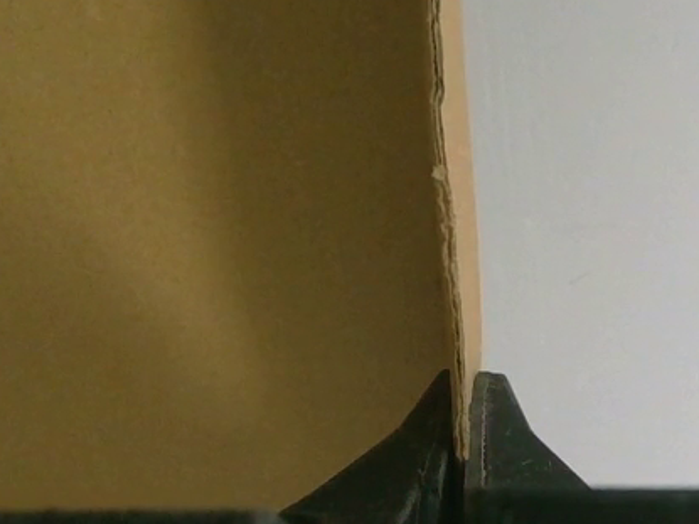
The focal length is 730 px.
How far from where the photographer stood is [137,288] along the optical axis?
0.671ft

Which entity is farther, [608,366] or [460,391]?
[608,366]

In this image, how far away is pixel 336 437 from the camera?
205mm

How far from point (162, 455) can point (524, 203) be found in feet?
0.96

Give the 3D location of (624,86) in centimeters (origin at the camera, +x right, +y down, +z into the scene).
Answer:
(14.9, -9.6, 38.2)

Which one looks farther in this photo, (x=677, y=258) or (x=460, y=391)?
(x=677, y=258)

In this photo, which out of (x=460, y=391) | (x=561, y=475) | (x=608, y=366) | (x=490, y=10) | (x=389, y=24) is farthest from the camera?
(x=608, y=366)

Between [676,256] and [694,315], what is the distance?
45 mm

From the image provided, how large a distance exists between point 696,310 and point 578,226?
9.3cm

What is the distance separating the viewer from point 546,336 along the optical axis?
1.611 feet

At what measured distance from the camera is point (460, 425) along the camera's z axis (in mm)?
106

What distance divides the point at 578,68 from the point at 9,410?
31.0cm

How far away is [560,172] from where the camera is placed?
1.395 ft

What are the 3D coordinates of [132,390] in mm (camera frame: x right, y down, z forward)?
(-58, 36, 216)

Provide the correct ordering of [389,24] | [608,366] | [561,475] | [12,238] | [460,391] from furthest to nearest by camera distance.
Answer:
[608,366] → [12,238] → [389,24] → [460,391] → [561,475]

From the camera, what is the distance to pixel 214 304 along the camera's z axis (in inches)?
7.90

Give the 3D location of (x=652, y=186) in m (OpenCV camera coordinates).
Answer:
(0.175, -0.045, 0.402)

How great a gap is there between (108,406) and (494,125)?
0.29 metres

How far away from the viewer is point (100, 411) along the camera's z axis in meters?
0.22

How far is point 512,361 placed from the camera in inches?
20.32

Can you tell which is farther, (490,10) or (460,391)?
(490,10)

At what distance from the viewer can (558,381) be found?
1.660ft
